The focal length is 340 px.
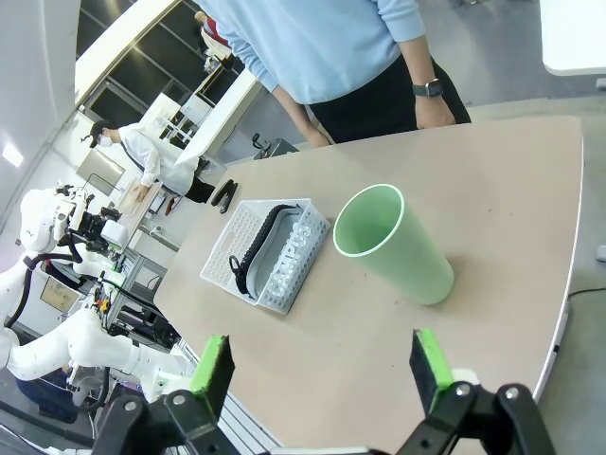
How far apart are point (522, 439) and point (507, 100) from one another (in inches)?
77.10

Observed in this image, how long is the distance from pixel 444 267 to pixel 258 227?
504 mm

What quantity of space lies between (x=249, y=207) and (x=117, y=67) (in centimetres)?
559.9

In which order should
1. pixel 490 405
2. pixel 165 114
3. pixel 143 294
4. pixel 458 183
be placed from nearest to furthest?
pixel 490 405
pixel 458 183
pixel 143 294
pixel 165 114

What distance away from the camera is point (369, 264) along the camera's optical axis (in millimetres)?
336

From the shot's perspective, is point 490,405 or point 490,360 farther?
point 490,360

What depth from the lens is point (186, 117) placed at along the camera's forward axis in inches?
173.81

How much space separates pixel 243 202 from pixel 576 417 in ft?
3.821

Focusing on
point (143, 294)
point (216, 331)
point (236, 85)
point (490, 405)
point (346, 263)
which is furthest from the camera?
point (143, 294)

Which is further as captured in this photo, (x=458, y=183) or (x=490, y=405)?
(x=458, y=183)

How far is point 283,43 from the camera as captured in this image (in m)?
0.656

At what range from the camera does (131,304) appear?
8.692 feet

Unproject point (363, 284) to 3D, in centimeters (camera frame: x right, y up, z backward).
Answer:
(8.4, -7.5, -51.3)

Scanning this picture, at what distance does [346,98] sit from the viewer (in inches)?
29.38

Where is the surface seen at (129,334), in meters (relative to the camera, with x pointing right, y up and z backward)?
(-1.295, -0.718, -2.195)

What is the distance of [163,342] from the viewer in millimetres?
2529

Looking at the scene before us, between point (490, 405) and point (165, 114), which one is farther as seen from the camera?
point (165, 114)

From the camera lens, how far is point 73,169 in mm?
4586

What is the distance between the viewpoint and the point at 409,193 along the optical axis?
21.33 inches

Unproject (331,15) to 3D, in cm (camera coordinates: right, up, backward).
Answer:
(4.7, 42.5, -57.3)

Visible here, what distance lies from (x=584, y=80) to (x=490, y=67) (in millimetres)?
673

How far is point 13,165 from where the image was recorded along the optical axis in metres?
3.305

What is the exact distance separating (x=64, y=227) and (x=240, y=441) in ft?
2.375
